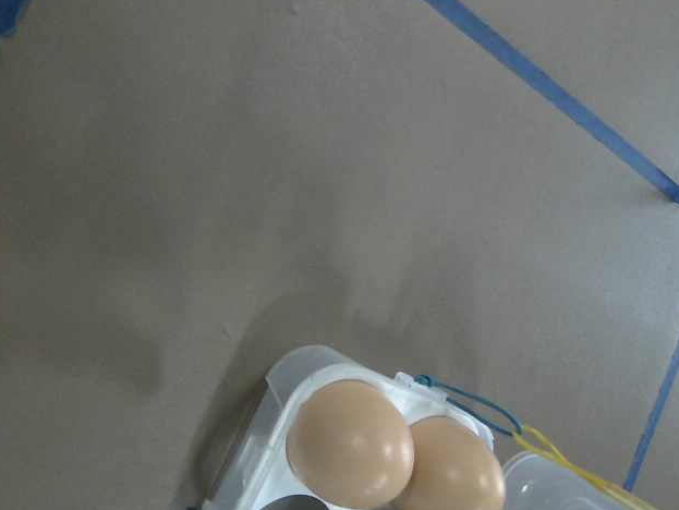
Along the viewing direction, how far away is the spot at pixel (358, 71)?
Approx. 21.9 cm.

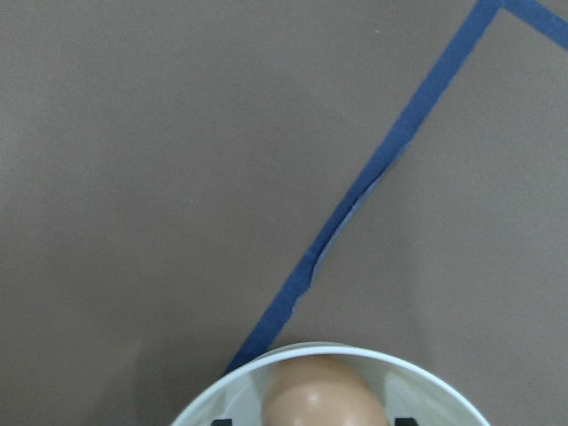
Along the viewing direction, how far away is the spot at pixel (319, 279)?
Approx. 17.4 cm.

